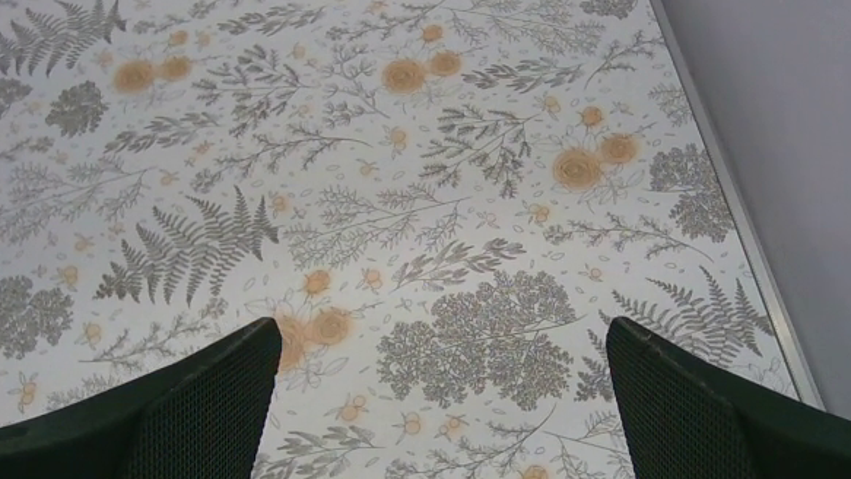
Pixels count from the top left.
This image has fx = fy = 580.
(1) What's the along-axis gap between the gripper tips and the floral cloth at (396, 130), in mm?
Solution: Projected onto the approach axis, the distance from the fingertips to the floral cloth at (396, 130) comes to 330 mm.
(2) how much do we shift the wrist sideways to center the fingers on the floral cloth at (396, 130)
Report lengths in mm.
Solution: The side offset from the fingertips to the floral cloth at (396, 130) works out to 45 mm left.
